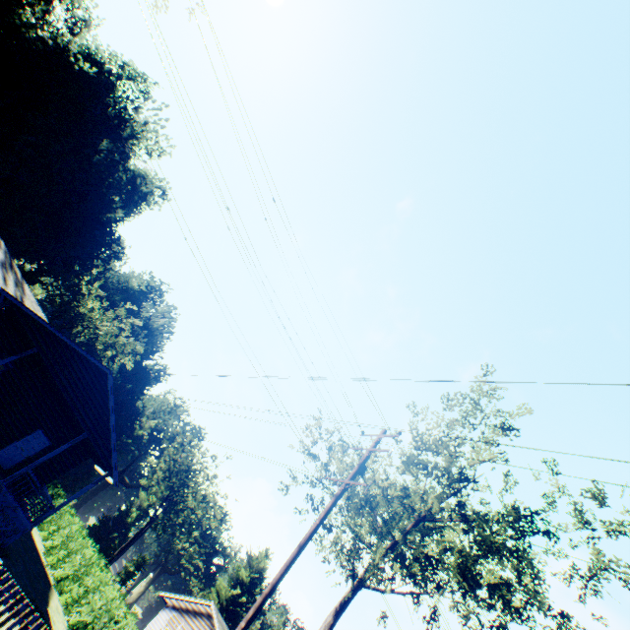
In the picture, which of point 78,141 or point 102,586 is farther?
point 78,141

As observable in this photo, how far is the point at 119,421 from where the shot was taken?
5966cm

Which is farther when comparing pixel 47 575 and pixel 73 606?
pixel 47 575

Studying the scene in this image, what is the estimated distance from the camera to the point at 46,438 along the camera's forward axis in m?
19.1

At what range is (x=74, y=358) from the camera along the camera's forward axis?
16531 mm

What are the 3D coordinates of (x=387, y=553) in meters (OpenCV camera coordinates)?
(3.89, 12.85, 16.95)

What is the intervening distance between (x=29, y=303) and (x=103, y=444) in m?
12.2

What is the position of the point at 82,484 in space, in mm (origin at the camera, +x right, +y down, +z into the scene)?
(-53351, 38914, 72188)

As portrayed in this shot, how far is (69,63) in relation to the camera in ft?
123

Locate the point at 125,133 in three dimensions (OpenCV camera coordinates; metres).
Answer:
(-27.86, -26.70, 46.31)

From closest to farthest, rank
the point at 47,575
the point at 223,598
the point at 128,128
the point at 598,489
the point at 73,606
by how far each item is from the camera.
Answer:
1. the point at 598,489
2. the point at 73,606
3. the point at 47,575
4. the point at 128,128
5. the point at 223,598

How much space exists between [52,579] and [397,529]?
2220cm

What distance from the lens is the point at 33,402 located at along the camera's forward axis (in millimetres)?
18891

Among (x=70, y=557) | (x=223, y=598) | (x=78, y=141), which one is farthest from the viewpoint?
(x=223, y=598)

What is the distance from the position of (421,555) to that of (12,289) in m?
31.0

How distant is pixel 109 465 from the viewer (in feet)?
55.9

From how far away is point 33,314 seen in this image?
49.9 feet

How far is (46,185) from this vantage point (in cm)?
3734

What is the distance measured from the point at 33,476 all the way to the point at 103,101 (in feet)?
166

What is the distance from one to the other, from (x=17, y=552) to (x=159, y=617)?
1916cm

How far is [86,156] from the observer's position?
117 feet

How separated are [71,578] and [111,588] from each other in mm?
4014
